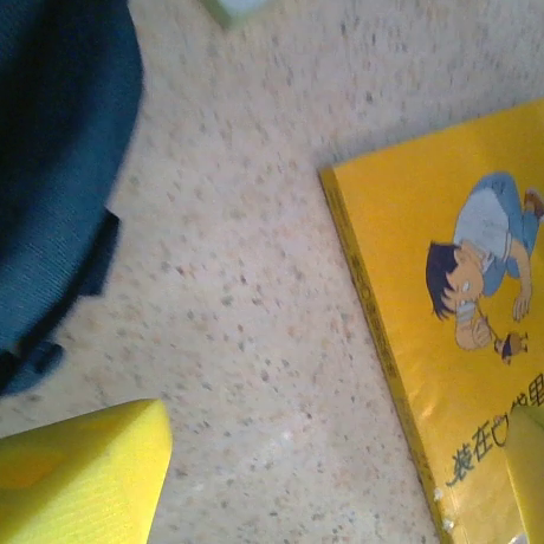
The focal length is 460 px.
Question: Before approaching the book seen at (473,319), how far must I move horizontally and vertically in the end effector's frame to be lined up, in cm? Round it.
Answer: 7 cm to the right; 5 cm down.

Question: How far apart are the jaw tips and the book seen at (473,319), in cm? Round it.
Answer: 15 cm.

